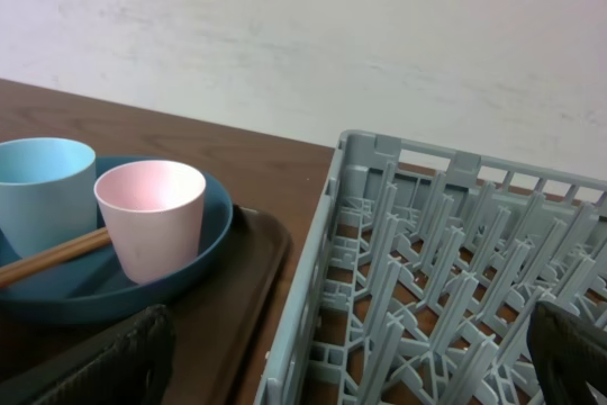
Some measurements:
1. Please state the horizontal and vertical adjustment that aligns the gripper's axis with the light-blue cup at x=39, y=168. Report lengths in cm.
Left 24.9 centimeters, down 2.7 centimeters.
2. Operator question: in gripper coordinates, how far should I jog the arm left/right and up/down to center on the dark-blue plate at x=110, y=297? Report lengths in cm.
Left 14.7 centimeters, down 7.9 centimeters.
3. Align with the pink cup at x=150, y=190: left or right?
Left.
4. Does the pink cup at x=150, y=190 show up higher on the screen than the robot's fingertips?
Yes.
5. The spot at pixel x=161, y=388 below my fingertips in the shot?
Yes.
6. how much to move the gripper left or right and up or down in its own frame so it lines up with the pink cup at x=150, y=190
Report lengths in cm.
Left 16.2 centimeters, down 4.7 centimeters.
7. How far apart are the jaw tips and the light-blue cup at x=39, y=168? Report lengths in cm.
~32.4 centimeters.
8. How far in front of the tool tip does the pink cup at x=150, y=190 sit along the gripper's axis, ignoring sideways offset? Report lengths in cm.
~20.6 centimeters.
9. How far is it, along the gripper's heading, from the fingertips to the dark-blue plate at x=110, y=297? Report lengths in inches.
~4.3 inches.
